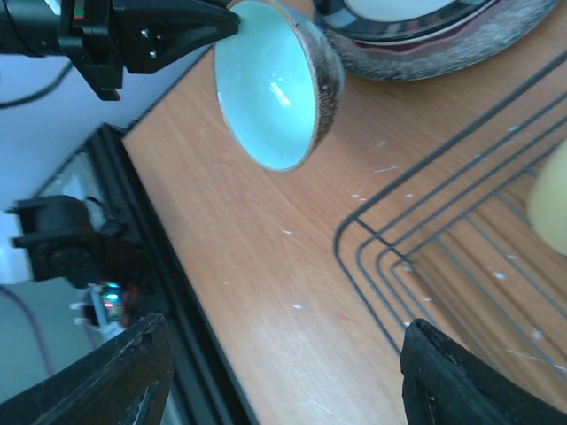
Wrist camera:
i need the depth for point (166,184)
Roughly 50 cm.
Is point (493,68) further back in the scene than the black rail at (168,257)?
No.
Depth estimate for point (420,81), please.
Roughly 37 cm.
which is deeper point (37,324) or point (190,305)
Point (37,324).
